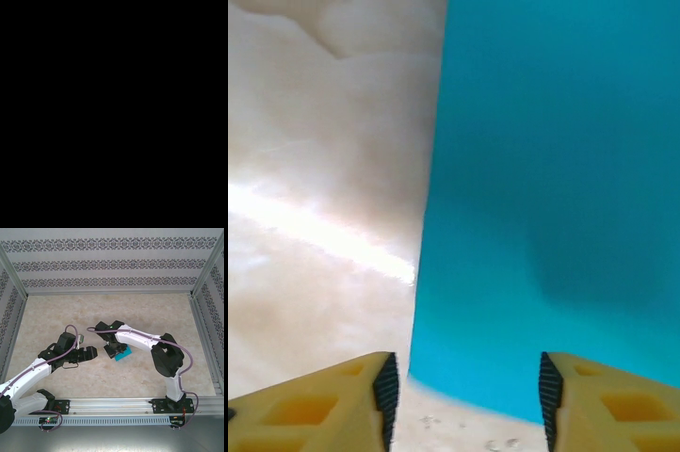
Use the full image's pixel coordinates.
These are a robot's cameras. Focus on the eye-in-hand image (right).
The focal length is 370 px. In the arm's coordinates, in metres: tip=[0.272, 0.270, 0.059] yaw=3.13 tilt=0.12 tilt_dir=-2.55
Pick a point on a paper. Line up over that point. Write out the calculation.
Paper: pixel (590, 188)
Spot straight below the gripper: (456, 274)
Gap right in the image ~ 0.047 m
Gap up in the image ~ 0.033 m
Image right, in the arm's axes = (cos(yaw), sin(yaw)) = (cos(3.13), sin(3.13)) = (-1.000, 0.012)
Image up, in the arm's axes = (-sin(yaw), cos(yaw)) = (-0.012, -1.000)
Move = gap right * image right + gap up * image up = 0.047 * (-1.000, 0.012) + 0.033 * (-0.012, -1.000) = (-0.047, -0.032) m
Target = tip + move = (0.272, 0.270) + (-0.047, -0.032) = (0.225, 0.238) m
Distance to move = sqrt((-0.047)**2 + (-0.032)**2) = 0.057 m
Lined up to begin with (within 0.02 m)? 0.057 >= 0.02, so no
